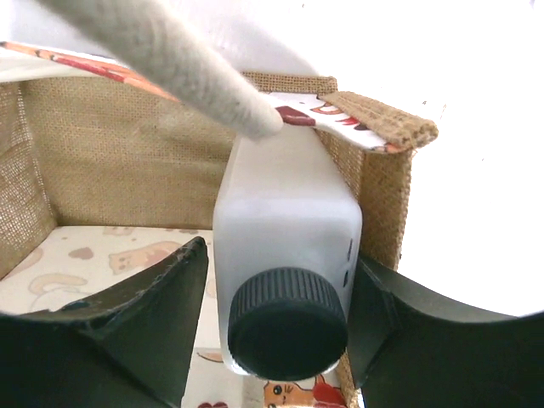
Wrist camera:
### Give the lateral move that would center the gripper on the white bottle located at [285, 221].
right by 0.2 inches

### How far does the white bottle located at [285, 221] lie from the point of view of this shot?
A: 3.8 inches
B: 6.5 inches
A: 3.8 inches

